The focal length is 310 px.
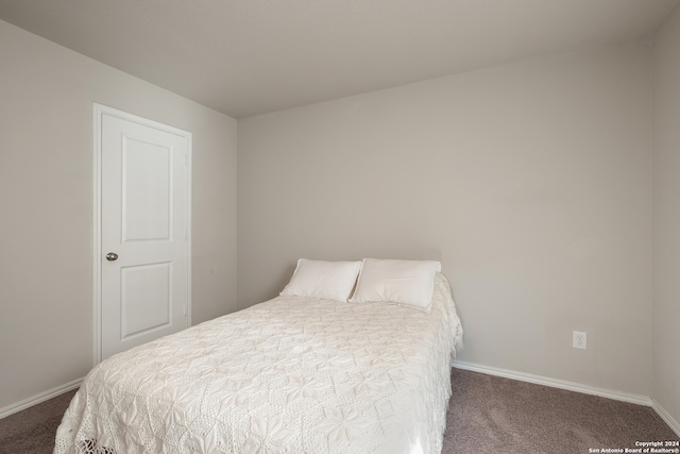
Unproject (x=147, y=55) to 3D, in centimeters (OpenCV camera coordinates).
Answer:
(-139, -123, 226)

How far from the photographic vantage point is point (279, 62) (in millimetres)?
2354

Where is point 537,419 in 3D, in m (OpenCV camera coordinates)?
(1.14, 1.11, 1.81)

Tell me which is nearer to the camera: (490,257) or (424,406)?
(424,406)

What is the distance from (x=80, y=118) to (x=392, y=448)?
2.81 metres

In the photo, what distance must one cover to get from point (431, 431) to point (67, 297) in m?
2.48

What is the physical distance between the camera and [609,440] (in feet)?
5.32

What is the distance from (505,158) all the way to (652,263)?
43.3 inches

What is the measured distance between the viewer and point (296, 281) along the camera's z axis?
2.63 meters

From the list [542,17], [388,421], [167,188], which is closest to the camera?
[388,421]

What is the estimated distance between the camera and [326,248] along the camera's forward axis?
3.07m

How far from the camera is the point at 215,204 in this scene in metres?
3.34

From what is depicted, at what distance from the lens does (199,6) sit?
176 cm

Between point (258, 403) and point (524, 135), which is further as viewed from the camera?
point (524, 135)

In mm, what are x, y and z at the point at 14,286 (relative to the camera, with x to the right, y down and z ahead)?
(-2019, 369, 1947)

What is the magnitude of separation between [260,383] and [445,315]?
1.39m

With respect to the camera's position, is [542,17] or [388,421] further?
[542,17]

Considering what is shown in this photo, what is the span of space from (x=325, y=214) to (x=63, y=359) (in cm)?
225

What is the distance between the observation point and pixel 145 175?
2674 millimetres

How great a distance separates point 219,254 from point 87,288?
1220 mm

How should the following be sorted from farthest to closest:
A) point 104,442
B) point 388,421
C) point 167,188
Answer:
point 167,188 > point 104,442 > point 388,421

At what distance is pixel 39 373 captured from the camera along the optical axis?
2.06 meters

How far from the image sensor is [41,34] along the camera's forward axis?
2.03 meters
